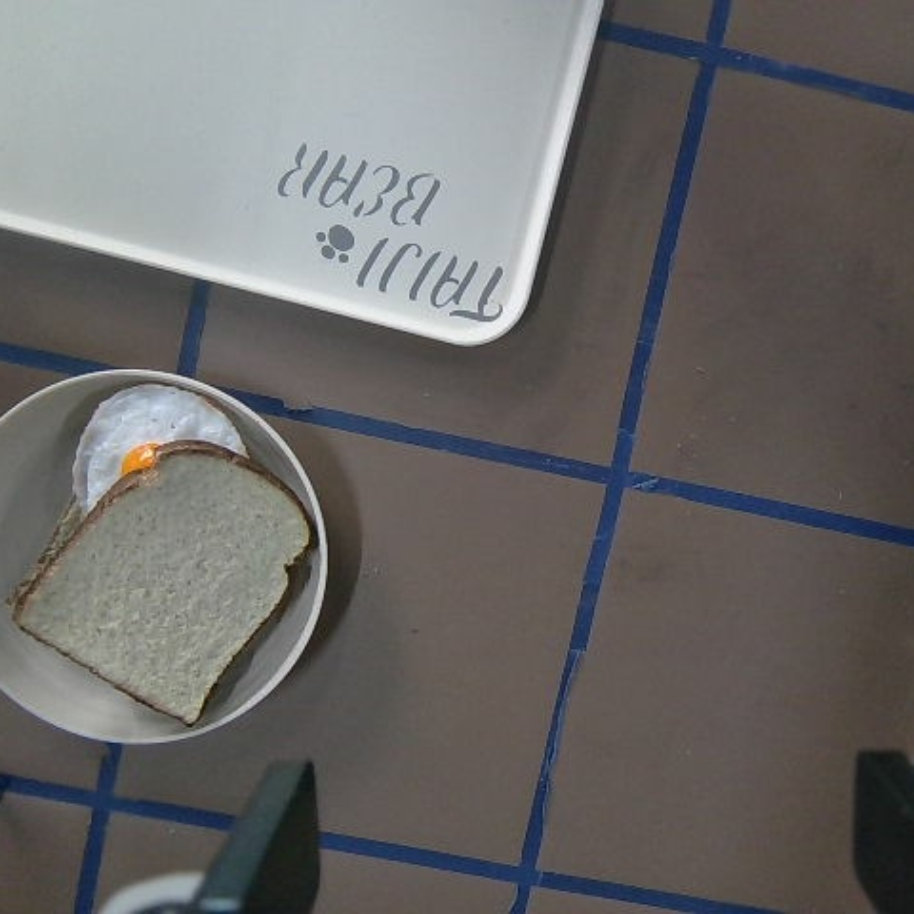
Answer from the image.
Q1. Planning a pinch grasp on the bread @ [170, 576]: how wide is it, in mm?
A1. 103 mm, roughly.

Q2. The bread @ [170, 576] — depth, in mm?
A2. Estimated at 460 mm.

